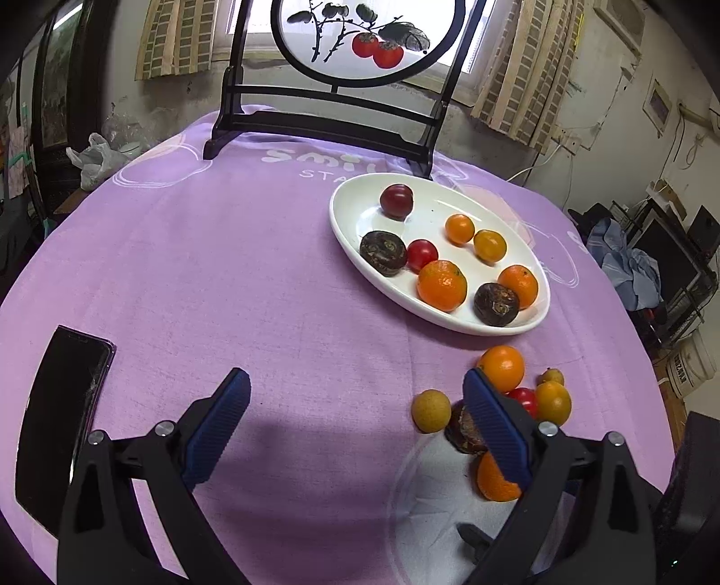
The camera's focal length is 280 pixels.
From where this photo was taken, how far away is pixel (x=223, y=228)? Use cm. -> Pixel (x=223, y=228) sits about 24.1 cm away.
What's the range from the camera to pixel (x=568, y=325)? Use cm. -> Looks like 27.3 cm.
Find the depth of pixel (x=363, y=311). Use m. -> I'd estimate 0.217 m.
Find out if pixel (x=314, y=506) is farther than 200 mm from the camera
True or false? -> false
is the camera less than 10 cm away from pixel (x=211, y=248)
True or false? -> false
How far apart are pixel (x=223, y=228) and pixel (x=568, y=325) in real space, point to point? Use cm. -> About 41.0 cm apart.
